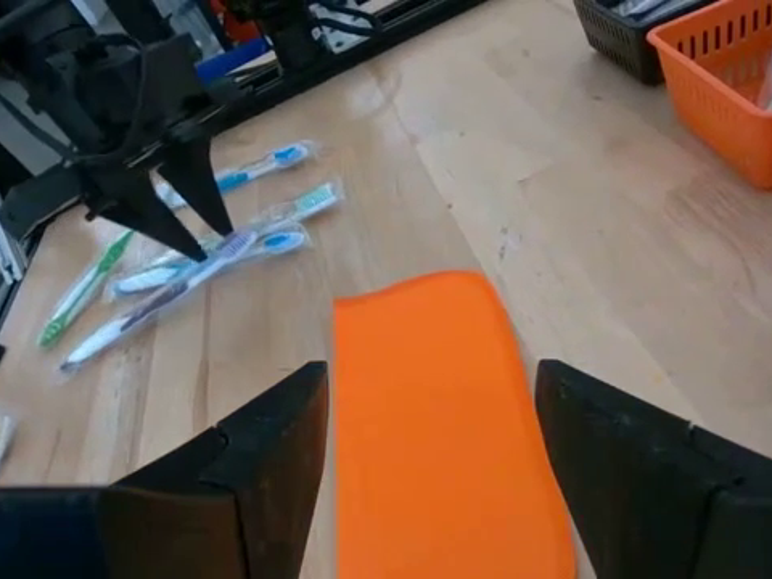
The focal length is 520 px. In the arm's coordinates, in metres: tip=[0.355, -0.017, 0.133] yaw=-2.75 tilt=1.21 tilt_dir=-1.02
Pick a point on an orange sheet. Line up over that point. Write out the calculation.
Orange sheet: pixel (451, 507)
Going straight down, the gripper lands: below the picture
Offset right in the picture: about -0.031 m
Offset up in the picture: about 0.031 m
Picture right, in the arm's axes = (cos(yaw), sin(yaw)) = (cos(-2.75), sin(-2.75)) = (-0.924, -0.382)
Picture up, in the arm's axes = (-sin(yaw), cos(yaw)) = (0.382, -0.924)
Move = offset right * picture right + offset up * picture up = -0.031 * (-0.924, -0.382) + 0.031 * (0.382, -0.924) = (0.040, -0.017) m
Goal = tip + move = (0.355, -0.017) + (0.040, -0.017) = (0.395, -0.034) m
Distance to move = sqrt(0.040^2 + (-0.017)^2) = 0.043 m
Lined up before moving (within 0.02 m)? 0.043 >= 0.02, so no
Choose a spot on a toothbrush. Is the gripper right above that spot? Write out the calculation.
Toothbrush: pixel (126, 324)
Going straight down, the gripper lands: below the picture
Offset right in the picture: about -0.274 m
Offset up in the picture: about 0.212 m
Picture right, in the arm's axes = (cos(yaw), sin(yaw)) = (cos(-2.75), sin(-2.75)) = (-0.924, -0.382)
Picture up, in the arm's axes = (-sin(yaw), cos(yaw)) = (0.382, -0.924)
Move = offset right * picture right + offset up * picture up = -0.274 * (-0.924, -0.382) + 0.212 * (0.382, -0.924) = (0.334, -0.091) m
Goal = tip + move = (0.355, -0.017) + (0.334, -0.091) = (0.689, -0.108) m
Distance to move = sqrt(0.334^2 + (-0.091)^2) = 0.346 m
Lined up (within 0.02 m)? 0.346 >= 0.02, so no
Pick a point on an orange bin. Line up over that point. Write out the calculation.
Orange bin: pixel (716, 45)
Going straight down, the gripper lands: below the picture
Offset right in the picture: about 0.168 m
Offset up in the picture: about 0.255 m
Picture right, in the arm's axes = (cos(yaw), sin(yaw)) = (cos(-2.75), sin(-2.75)) = (-0.924, -0.382)
Picture up, in the arm's axes = (-sin(yaw), cos(yaw)) = (0.382, -0.924)
Move = offset right * picture right + offset up * picture up = 0.168 * (-0.924, -0.382) + 0.255 * (0.382, -0.924) = (-0.058, -0.300) m
Goal = tip + move = (0.355, -0.017) + (-0.058, -0.300) = (0.297, -0.317) m
Distance to move = sqrt((-0.058)^2 + (-0.300)^2) = 0.306 m
Lined up before moving (within 0.02 m)? 0.306 >= 0.02, so no
